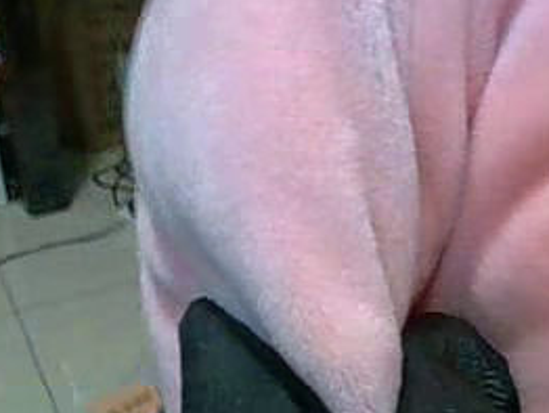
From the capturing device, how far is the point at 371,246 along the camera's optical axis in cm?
7.9

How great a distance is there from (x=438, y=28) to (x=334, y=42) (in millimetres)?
13

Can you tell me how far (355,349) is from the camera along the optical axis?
0.231 ft

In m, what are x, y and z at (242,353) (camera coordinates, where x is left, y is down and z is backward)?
(0.003, 0.013, -0.074)

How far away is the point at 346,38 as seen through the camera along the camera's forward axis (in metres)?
0.089

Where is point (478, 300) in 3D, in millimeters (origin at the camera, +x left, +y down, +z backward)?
(-22, 10, -90)

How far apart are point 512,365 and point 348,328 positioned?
0.023 meters

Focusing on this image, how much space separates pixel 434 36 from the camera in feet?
0.307

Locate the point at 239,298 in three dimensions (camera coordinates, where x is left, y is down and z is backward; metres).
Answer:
(0.003, 0.009, -0.081)

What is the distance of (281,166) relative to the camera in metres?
0.083

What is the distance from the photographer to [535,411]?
0.082 metres

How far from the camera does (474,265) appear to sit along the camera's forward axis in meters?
0.091

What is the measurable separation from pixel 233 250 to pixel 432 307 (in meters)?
0.025

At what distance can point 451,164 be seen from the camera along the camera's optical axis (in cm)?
9.3

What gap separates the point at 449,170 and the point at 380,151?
0.012 metres

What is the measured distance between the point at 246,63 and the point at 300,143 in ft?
0.039

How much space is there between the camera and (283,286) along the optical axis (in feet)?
0.250
